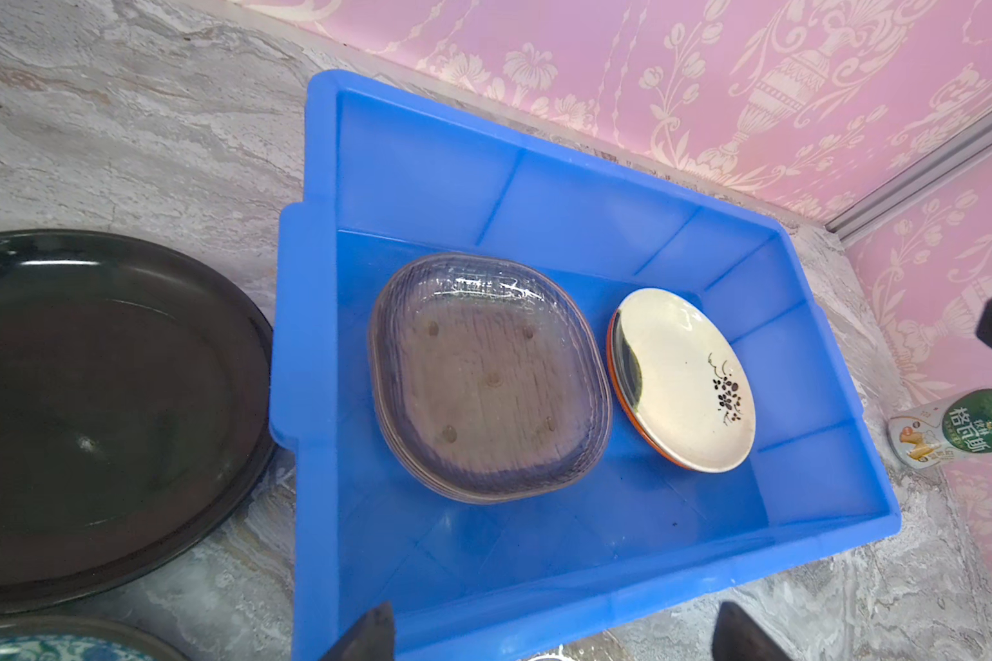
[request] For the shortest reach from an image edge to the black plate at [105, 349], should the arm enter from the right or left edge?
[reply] left
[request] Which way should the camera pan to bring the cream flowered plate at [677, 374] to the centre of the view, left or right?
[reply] right
